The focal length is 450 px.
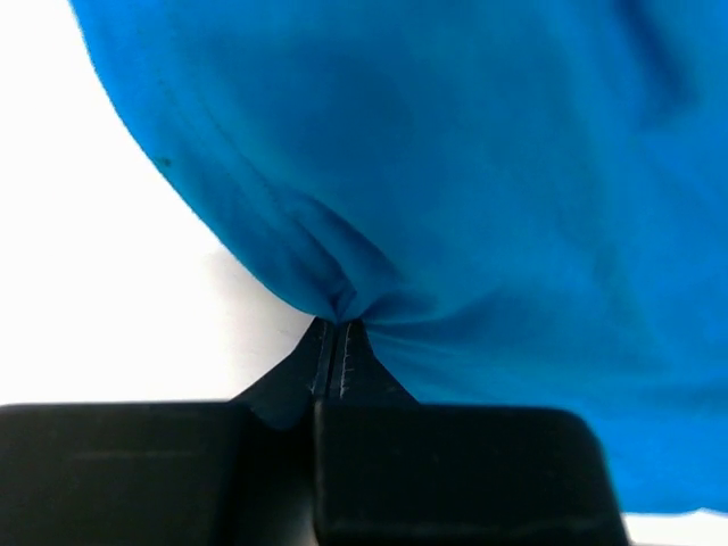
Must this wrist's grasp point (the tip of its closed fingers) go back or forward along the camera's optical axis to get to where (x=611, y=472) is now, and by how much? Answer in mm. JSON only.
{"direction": "forward", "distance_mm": 38}

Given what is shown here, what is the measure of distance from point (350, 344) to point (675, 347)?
11.3 centimetres

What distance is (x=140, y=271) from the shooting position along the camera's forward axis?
140mm

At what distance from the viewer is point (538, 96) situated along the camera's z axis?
0.358 ft

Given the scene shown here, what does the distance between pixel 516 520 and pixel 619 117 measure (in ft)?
0.38

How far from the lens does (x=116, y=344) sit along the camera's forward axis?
160 mm

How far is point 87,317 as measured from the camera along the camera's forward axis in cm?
15.4

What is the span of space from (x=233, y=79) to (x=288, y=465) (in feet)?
0.30

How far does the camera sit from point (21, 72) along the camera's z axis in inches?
4.17

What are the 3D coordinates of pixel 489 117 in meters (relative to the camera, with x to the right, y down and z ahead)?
(0.034, -0.040, 0.113)

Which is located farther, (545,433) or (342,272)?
(342,272)

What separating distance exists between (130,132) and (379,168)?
0.07 metres

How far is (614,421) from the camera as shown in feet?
0.56

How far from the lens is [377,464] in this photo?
1.26 inches

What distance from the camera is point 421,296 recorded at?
0.14 metres

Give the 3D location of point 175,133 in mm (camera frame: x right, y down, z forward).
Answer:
(-47, -37, 115)

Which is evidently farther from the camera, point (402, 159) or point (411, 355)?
point (411, 355)

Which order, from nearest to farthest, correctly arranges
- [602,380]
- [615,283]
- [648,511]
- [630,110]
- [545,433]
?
[545,433]
[630,110]
[615,283]
[602,380]
[648,511]

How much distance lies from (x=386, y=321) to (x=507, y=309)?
3.8 centimetres

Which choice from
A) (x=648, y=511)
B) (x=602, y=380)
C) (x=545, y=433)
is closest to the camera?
(x=545, y=433)

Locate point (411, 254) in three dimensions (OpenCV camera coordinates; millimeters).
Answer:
(16, -7, 131)

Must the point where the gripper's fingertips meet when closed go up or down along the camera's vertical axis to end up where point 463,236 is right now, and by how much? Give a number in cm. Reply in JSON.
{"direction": "up", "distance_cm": 2.9}

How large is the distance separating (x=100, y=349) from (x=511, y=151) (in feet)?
0.51

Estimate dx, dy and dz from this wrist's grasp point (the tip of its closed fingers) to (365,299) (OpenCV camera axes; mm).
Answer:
(8, -10, -13)

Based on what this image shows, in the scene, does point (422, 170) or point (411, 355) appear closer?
point (422, 170)

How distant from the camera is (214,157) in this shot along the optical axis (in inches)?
4.70

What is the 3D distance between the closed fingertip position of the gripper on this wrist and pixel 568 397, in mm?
89
